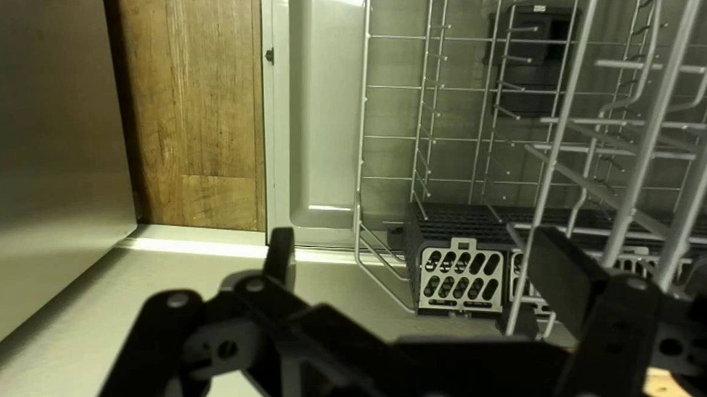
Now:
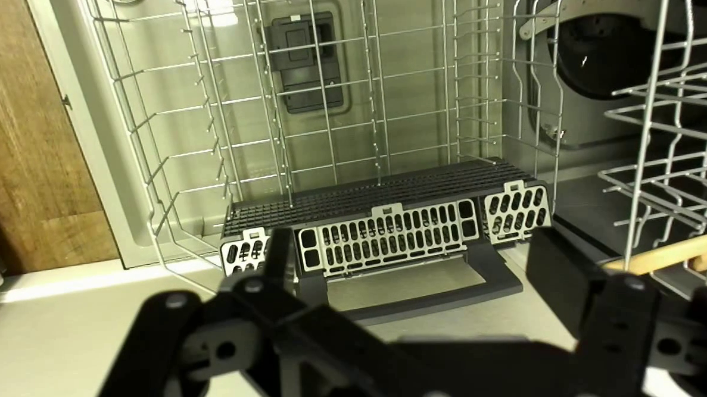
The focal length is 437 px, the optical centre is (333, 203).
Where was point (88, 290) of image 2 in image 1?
[215, 256]
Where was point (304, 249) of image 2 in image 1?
[514, 274]
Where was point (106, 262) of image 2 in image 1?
[233, 231]
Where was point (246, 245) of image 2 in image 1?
[451, 255]
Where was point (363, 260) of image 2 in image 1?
hidden
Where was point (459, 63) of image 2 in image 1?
out of view
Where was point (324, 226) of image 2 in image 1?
hidden
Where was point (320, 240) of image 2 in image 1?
hidden
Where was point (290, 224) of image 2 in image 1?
[507, 242]
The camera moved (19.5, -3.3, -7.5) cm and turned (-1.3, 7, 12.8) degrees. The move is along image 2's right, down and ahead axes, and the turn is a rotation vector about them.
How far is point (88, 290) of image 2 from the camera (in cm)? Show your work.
Same point in image 1: (215, 256)
Lens distortion: small
Without the rotation = (215, 256) rotated by (1.3, -7, -12.8) degrees = (171, 280)
Shift in x = 171 - 88 = 83 px
Pixels from centre = 171 - 333 = -162 px
Depth = (focal length * move right - pixels from centre * move ahead) / shift = (437 * 19.5 - (-162) * (-7.5)) / 83 = (8521.5 - 1215) / 83 = 7306.5 / 83 = 88.0 cm
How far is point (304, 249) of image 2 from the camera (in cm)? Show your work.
Same point in image 1: (514, 274)
Lens distortion: small
Without the rotation = (514, 274) rotated by (1.3, -7, -12.8) degrees = (464, 227)
Shift in x = 464 - 304 = 160 px
Pixels from centre = 464 - 333 = 131 px
Depth = (focal length * move right - pixels from centre * move ahead) / shift = (437 * 19.5 - 131 * (-7.5)) / 160 = (8521.5 - (-982.5)) / 160 = 9504 / 160 = 59.4 cm
